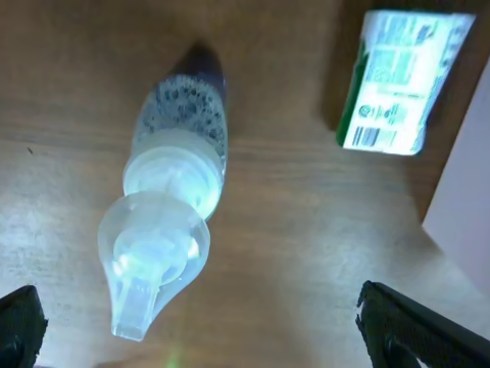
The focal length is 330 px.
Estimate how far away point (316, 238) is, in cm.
29.5
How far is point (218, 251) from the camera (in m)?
0.309
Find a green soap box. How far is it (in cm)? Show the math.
Position in the image: (393, 82)
Endpoints: (354, 65), (444, 87)
Size in the image = √((444 - 354)² + (87 - 65)²) = 93 px
True size ≈ 5.5 cm
Depth = focal length · true size / size in the image = 330 · 5.5 / 93 = 19.5 cm
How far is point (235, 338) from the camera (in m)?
0.363
